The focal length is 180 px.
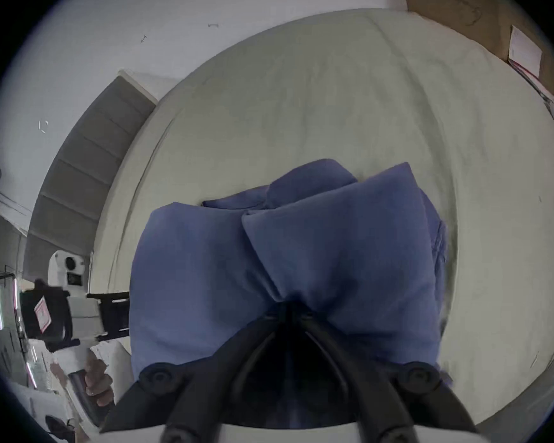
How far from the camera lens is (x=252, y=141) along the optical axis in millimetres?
184

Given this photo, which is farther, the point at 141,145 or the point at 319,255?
the point at 141,145

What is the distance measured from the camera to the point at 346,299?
0.09 meters

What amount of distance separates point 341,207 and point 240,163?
11.9 centimetres

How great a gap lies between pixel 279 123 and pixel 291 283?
160 mm

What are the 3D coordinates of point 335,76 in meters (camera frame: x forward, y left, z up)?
(0.174, -0.071, 0.185)

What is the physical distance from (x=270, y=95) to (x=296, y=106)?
0.208ft

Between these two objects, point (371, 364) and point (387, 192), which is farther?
point (387, 192)

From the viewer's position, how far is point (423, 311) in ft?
0.22

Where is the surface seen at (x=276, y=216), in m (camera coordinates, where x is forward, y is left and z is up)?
(0.114, 0.000, 0.003)

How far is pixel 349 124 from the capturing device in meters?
0.14

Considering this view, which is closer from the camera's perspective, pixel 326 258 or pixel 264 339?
pixel 264 339

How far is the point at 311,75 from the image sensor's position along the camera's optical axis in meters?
0.19

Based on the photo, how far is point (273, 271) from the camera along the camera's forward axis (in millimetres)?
109

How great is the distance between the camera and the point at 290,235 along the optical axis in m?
0.11

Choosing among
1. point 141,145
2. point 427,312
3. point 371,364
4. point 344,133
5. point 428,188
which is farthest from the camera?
point 141,145

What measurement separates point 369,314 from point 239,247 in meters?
0.10

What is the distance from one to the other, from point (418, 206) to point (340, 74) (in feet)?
0.66

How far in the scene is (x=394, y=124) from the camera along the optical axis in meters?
0.12

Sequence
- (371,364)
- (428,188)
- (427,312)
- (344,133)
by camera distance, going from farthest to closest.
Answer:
1. (344,133)
2. (428,188)
3. (427,312)
4. (371,364)

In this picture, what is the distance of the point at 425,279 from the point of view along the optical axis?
73mm

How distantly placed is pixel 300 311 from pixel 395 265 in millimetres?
58

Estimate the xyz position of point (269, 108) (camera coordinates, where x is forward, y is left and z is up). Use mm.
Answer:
(197, 11, 140)
